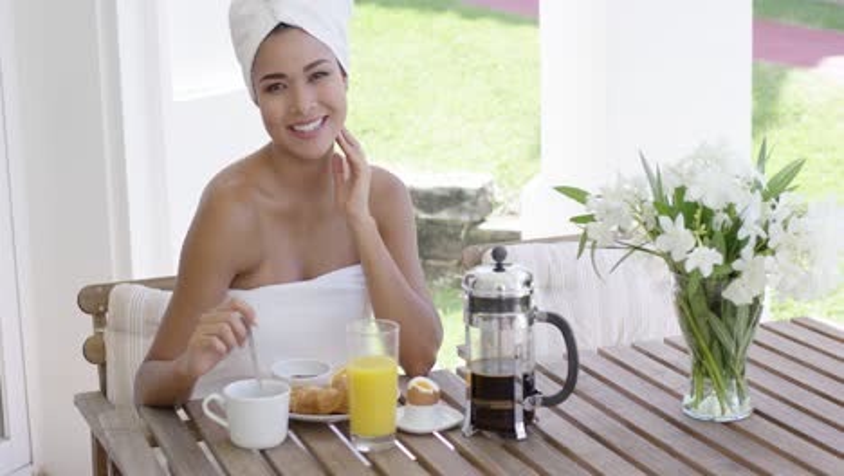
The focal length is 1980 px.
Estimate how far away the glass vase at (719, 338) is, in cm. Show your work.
Endpoints: (720, 277), (708, 420)
Real size ≈ 16.7 cm
Size in pixels = sqrt((720 - 708)^2 + (420 - 277)^2) = 144 px
Depth = focal length * real size / size in pixels = 1980 * 16.7 / 144 = 229.6 cm
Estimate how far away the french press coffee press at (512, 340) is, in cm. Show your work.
Endpoints: (504, 247), (504, 437)
Real size ≈ 21.9 cm
Size in pixels = 437 - 247 = 190 px
Depth = focal length * real size / size in pixels = 1980 * 21.9 / 190 = 228.2 cm
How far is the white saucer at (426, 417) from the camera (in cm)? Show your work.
Endpoints: (396, 422), (463, 415)
Real size ≈ 7.8 cm
Size in pixels = sqrt((463 - 396)^2 + (422 - 415)^2) = 67 px
Depth = focal length * real size / size in pixels = 1980 * 7.8 / 67 = 230.5 cm
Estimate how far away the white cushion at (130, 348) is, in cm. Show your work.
Endpoints: (150, 287), (110, 400)
Real size ≈ 16.2 cm
Size in pixels = sqrt((150 - 110)^2 + (400 - 287)^2) = 120 px
Depth = focal length * real size / size in pixels = 1980 * 16.2 / 120 = 267.3 cm
